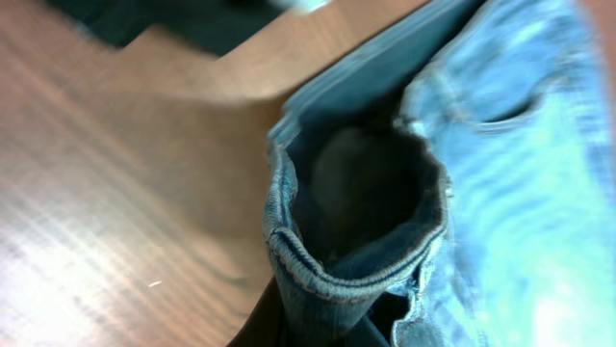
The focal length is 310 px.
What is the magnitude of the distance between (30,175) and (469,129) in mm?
300

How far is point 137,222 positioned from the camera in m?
0.195

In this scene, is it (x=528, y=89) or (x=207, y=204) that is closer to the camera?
(x=207, y=204)

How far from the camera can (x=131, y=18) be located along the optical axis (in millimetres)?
173

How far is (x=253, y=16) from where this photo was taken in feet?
0.643

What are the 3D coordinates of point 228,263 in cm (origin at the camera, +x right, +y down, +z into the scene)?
(-5.6, 6.2, 21.9)

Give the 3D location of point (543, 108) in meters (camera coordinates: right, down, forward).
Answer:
(0.208, -0.059, 0.275)

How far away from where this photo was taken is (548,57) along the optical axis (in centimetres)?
27.0

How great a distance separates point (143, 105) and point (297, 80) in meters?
0.098

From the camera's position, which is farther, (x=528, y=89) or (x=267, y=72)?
(x=528, y=89)

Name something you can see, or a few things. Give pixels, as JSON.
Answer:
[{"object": "waistband", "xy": [318, 275]}]

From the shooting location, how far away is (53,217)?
180 mm

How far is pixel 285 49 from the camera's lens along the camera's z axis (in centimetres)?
20.7

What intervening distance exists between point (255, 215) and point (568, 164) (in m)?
0.296

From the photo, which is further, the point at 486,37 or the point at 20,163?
the point at 486,37

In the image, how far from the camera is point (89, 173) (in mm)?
182

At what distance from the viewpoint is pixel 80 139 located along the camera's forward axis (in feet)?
0.584

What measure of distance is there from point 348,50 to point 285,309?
0.196 metres
